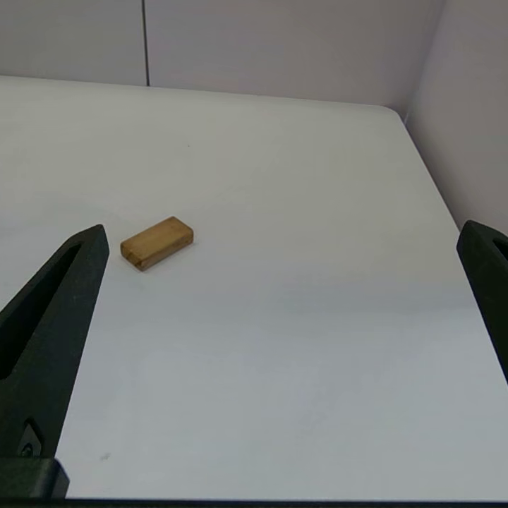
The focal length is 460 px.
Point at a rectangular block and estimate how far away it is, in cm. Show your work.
Pixel: (157, 243)
Opposite edges: (126, 259), (187, 225)
Apparent span = √((187 - 126)² + (259 - 225)²) = 70 px
Real span ≈ 6.3 cm
Depth = focal length × real span / apparent span = 460 × 6.3 / 70 = 41.4 cm
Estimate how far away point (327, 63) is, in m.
0.644
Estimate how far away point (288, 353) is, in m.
0.330
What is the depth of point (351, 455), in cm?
27.3
